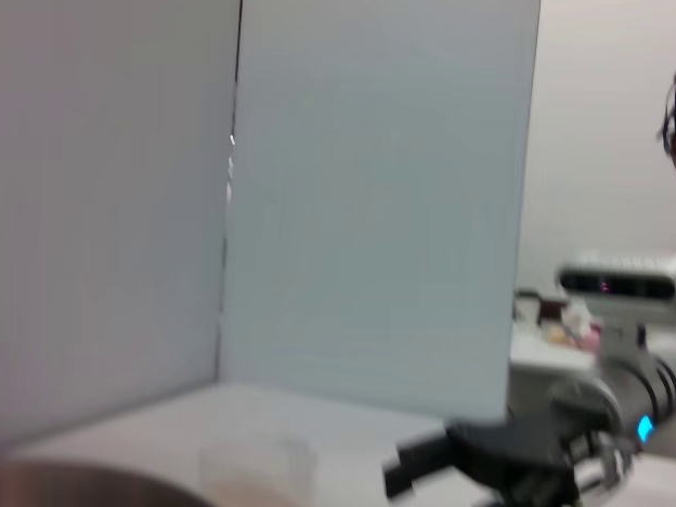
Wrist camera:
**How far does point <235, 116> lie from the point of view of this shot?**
88.3 cm

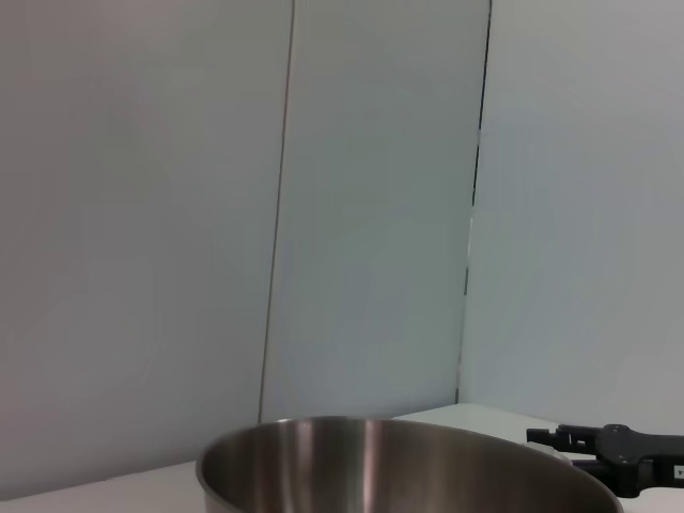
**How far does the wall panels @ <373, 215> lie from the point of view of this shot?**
78.2 cm

